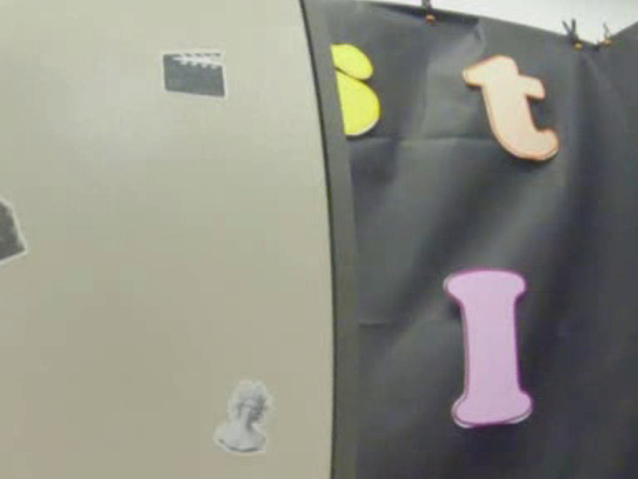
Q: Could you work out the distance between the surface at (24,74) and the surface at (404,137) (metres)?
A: 0.842 m
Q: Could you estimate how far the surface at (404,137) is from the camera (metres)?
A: 1.034 m
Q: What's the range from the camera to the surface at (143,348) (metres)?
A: 0.276 m
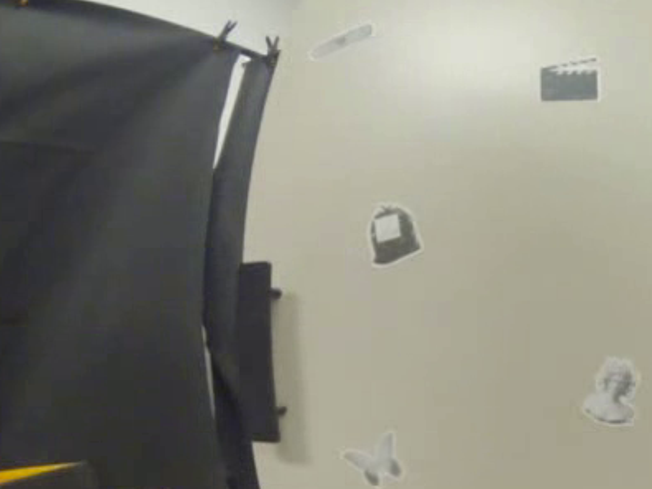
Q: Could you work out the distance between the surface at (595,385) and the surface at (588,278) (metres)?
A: 0.082 m
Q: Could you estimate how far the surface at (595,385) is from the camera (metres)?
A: 0.292 m
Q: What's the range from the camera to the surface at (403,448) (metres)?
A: 0.334 m
